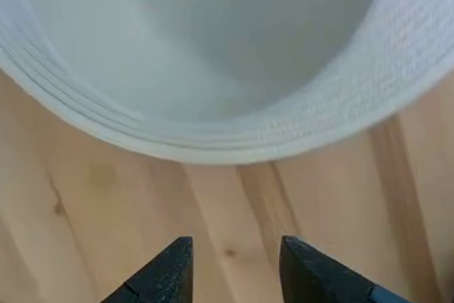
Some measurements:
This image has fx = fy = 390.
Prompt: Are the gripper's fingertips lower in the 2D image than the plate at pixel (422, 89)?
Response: Yes.

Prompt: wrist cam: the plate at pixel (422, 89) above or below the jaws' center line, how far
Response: 3.6 centimeters up.

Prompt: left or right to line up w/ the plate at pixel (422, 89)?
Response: Right.

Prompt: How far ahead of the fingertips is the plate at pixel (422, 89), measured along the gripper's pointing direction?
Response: 12.6 centimeters.

